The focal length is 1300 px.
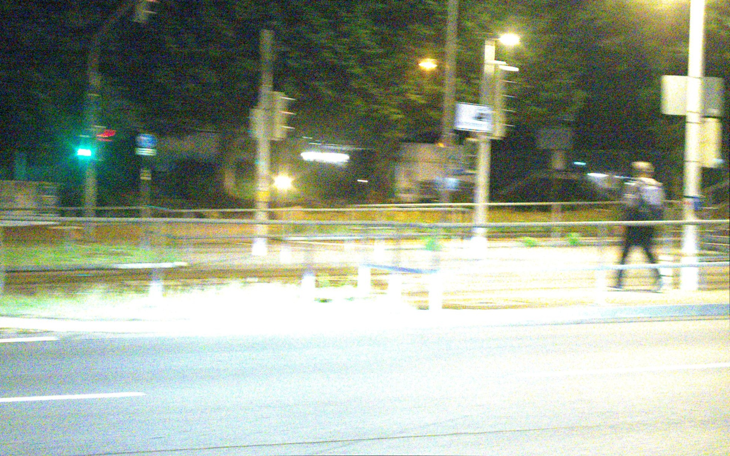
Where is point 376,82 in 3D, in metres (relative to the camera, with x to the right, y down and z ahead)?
(0.46, -4.60, 42.65)

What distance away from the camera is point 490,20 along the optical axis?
42.1 m

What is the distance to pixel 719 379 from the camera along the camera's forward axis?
402 inches

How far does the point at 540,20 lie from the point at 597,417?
123 ft

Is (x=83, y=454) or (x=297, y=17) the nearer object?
(x=83, y=454)

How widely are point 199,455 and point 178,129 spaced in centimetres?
4081

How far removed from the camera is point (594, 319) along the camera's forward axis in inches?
534

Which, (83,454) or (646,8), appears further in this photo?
(646,8)

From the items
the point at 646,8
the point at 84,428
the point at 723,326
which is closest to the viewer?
the point at 84,428

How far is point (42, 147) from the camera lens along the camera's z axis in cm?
4268

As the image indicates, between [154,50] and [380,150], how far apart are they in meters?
13.4

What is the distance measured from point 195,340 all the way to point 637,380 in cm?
397

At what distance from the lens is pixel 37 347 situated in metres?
11.1

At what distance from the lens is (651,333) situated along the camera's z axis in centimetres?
1261

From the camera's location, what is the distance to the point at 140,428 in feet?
25.9

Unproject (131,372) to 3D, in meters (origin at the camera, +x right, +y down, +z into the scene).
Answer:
(-1.77, 1.14, 9.99)

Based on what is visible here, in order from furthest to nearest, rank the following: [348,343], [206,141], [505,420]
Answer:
[206,141]
[348,343]
[505,420]

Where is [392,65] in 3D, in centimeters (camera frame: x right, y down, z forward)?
(98, -507, 4210)

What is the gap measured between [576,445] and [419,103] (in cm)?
3757

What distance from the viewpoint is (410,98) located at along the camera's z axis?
42.7m

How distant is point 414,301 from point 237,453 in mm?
7906

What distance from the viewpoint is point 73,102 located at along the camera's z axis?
43.8 m

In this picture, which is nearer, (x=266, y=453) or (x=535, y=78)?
(x=266, y=453)
